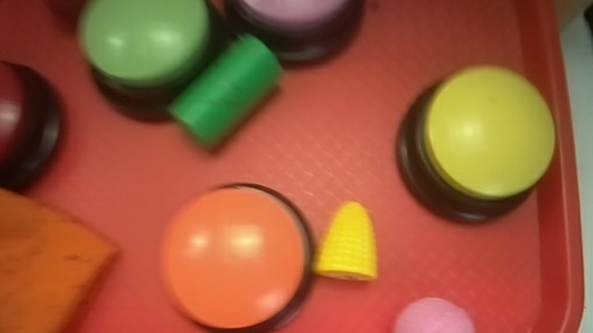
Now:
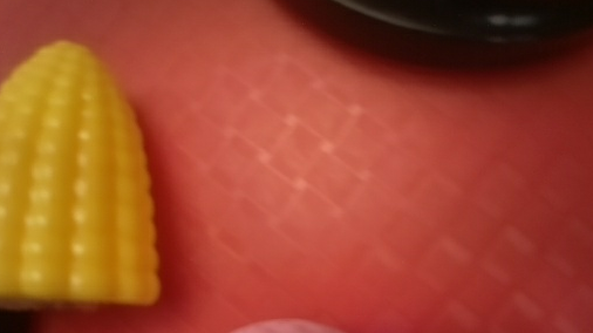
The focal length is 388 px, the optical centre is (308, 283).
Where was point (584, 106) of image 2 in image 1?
[500, 232]
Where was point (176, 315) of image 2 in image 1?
[368, 287]
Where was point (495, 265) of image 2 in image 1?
[467, 280]
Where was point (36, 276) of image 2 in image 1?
[364, 270]
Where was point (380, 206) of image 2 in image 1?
[434, 259]
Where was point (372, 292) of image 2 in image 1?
[430, 285]
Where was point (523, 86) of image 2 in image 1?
[480, 225]
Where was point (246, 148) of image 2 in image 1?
[395, 237]
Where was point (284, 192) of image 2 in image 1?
[405, 252]
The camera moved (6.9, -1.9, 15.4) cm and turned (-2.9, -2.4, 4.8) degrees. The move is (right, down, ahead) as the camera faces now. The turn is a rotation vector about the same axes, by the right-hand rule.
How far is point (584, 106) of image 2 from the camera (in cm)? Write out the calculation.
Match in image 1: (500, 232)
Lens distortion: too large to triangulate
Depth by eye ~ 6.9 cm
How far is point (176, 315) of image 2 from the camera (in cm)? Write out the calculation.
Match in image 1: (368, 287)
Lens distortion: small
Corrected for the turn = (368, 287) rotated by (2.9, 2.4, -4.8) degrees = (384, 262)
Shift in x = 384 - 176 = 208 px
Pixels from centre = 384 - 308 = 76 px
Depth = (focal length * move right - pixels from centre * move ahead) / shift = (388 * 6.9 - 76 * 15.4) / 208 = (2677.2 - 1170.4) / 208 = 1506.8 / 208 = 7.2 cm
